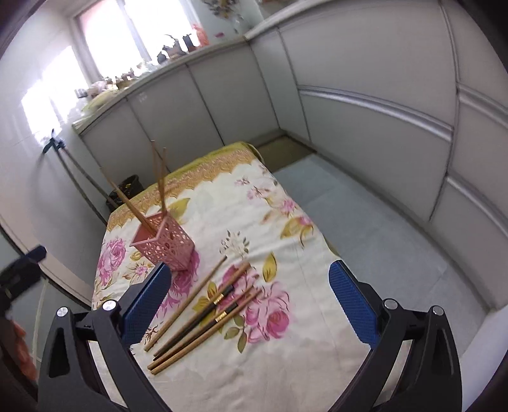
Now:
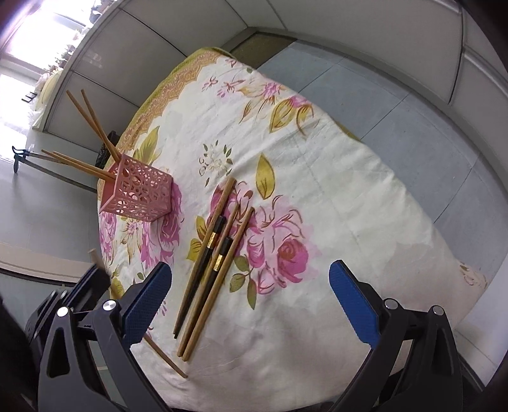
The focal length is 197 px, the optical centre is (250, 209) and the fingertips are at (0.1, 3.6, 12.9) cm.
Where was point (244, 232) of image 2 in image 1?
[248, 302]
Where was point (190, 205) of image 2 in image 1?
[206, 272]
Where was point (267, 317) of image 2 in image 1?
[250, 360]
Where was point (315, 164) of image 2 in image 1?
[305, 266]
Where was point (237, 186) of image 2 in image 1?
[248, 268]
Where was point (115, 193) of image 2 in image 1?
[157, 239]
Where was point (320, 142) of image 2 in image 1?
[312, 253]
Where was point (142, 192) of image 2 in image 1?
[173, 246]
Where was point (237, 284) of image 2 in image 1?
[231, 334]
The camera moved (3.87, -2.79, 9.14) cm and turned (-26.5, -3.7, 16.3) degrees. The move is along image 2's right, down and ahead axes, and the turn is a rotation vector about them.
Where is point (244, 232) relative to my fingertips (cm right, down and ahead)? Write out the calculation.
Match in image 1: (248, 302)
Lens distortion: too large to triangulate
Depth by eye ≈ 20.9 cm
Right of the camera = (x - centre x) × depth / focal length = (244 - 250) × 20.9 / 197 = -0.6 cm
Down from the camera = (y - centre y) × depth / focal length = (232 - 209) × 20.9 / 197 = 2.4 cm
Offset = (right, down, depth) - fingertips = (-0.6, 2.4, 20.9) - (0.1, 3.6, 12.9) = (-0.7, -1.2, 8.0) cm
Between the fingers? no
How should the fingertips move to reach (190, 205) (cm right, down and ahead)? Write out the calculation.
Match in image 1: (206, 272)
Lens distortion: small
Without the rotation = (206, 272) rotated by (26.5, 3.7, -16.3) degrees = (227, 187)
Parallax in x = 227 - 190 = 37 px
Pixels from centre = 227 - 250 = -23 px
Depth = (focal length × move right - pixels from centre × move ahead) / parallax = (197 × 3.87 - (-23) × 9.14) / 37 = (762.39 - (-210.22)) / 37 = 972.61 / 37 = 26.3 cm
Right of the camera ≈ -8.3 cm
Down from the camera ≈ -0.6 cm
Offset = (right, down, depth) - fingertips = (-8.3, -0.6, 26.3) - (0.1, 3.6, 12.9) = (-8.4, -4.2, 13.4) cm
Between the fingers? no
